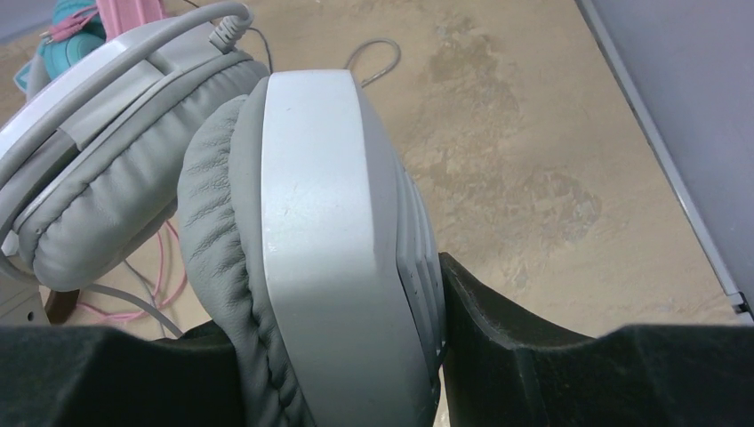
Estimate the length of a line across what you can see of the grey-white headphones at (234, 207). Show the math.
Real size ≈ 13.5 cm
Edges: (43, 91), (444, 336)
Size in the image = √((444 − 43)² + (336 − 91)²) = 470 px
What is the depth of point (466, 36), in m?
0.458
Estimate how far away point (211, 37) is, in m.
0.141
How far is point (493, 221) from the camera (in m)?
0.410
